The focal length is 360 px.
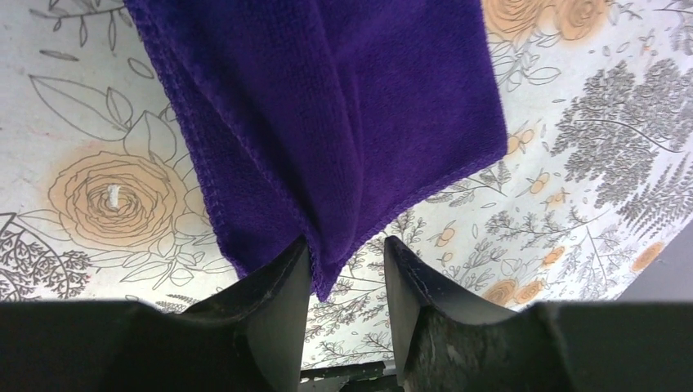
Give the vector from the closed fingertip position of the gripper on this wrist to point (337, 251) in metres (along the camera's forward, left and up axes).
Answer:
(-0.005, 0.004, -0.004)

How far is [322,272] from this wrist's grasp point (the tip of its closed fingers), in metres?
0.017

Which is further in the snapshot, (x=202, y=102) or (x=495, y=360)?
(x=202, y=102)

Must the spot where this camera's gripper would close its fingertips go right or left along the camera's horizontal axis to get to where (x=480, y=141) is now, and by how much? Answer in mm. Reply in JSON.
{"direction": "right", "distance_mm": 57}

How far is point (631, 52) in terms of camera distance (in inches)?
7.33

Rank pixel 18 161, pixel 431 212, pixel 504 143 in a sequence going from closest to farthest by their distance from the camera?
pixel 18 161 → pixel 504 143 → pixel 431 212

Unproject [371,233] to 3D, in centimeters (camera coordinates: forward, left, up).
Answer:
(15.9, -1.0, -1.5)

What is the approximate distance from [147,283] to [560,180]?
236 mm

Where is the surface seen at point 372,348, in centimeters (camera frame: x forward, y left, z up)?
(24.0, -1.5, -10.1)

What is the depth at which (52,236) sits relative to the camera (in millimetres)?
119

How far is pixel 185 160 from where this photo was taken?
0.123m

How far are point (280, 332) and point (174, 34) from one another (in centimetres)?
8.5

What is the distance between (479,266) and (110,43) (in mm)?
228

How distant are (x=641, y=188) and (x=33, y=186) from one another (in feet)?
1.208

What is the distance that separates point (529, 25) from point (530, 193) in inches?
4.09

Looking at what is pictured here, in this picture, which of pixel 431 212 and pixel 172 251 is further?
pixel 431 212

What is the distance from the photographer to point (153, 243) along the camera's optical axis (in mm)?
135

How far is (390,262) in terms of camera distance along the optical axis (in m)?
0.127

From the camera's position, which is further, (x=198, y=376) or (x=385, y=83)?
(x=385, y=83)

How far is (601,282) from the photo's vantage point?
1.156 ft

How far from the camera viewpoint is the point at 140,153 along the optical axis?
116 mm

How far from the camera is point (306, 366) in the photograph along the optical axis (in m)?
0.222

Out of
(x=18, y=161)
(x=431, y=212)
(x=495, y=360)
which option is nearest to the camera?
(x=495, y=360)

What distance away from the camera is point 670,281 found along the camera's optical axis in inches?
16.59

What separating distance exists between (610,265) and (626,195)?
9.9cm

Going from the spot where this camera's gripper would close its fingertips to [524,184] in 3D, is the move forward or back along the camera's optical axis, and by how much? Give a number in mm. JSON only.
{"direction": "forward", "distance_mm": 61}

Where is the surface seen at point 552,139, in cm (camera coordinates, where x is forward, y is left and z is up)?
(19.8, -11.4, 3.5)
